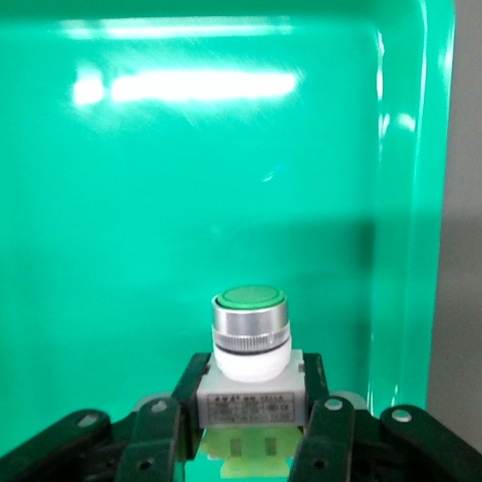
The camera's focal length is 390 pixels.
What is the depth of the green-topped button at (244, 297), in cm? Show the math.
Real span ~ 2.5 cm
Edges: (217, 300), (284, 295)
Apparent span = sqrt((284 - 217)**2 + (300 - 295)**2) = 67 px
Distance from the camera = focal length * real span / apparent span = 390 * 2.5 / 67 = 14.6 cm
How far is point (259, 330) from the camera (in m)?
0.135
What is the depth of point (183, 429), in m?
0.117
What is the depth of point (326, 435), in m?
0.097
